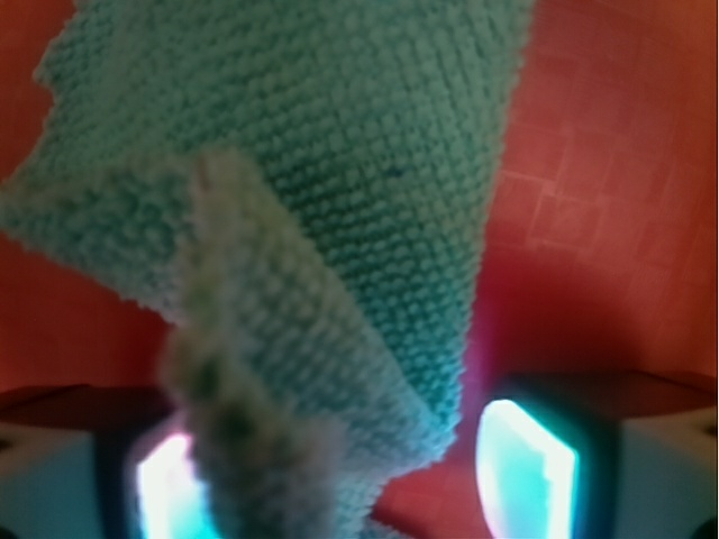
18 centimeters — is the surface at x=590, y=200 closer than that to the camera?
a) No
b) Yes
b)
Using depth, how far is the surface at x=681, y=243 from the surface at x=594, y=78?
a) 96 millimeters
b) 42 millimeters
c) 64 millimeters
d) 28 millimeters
b)
